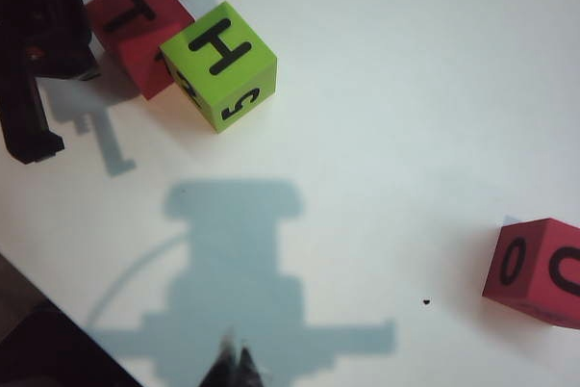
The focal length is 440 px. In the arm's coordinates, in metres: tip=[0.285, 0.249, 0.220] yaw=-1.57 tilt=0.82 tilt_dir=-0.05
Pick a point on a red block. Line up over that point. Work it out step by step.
Red block: at (534, 275)
Where the gripper would land: (249, 322)
Gap right in the image ≈ 0.158 m
Gap up in the image ≈ 0.032 m
Image right, in the arm's axes = (cos(yaw), sin(yaw)) = (cos(-1.57), sin(-1.57)) = (0.001, -1.000)
Image up, in the arm's axes = (-sin(yaw), cos(yaw)) = (1.000, 0.001)
Move = gap right * image right + gap up * image up = 0.158 * (0.001, -1.000) + 0.032 * (1.000, 0.001) = (0.032, -0.158) m
Goal = tip + move = (0.285, 0.249) + (0.032, -0.158) = (0.317, 0.091) m
Distance to move = sqrt(0.032^2 + (-0.158)^2) = 0.161 m
Lined up before the move (within 0.02 m)? 0.161 >= 0.02, so no
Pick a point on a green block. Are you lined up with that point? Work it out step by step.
Green block: at (221, 64)
Where the gripper would land: (249, 322)
Gap right in the image ≈ -0.022 m
Gap up in the image ≈ 0.151 m
Image right, in the arm's axes = (cos(yaw), sin(yaw)) = (cos(-1.57), sin(-1.57)) = (0.001, -1.000)
Image up, in the arm's axes = (-sin(yaw), cos(yaw)) = (1.000, 0.001)
Move = gap right * image right + gap up * image up = -0.022 * (0.001, -1.000) + 0.151 * (1.000, 0.001) = (0.151, 0.022) m
Goal = tip + move = (0.285, 0.249) + (0.151, 0.022) = (0.436, 0.271) m
Distance to move = sqrt(0.151^2 + 0.022^2) = 0.153 m
Lined up (within 0.02 m)? 0.153 >= 0.02, so no
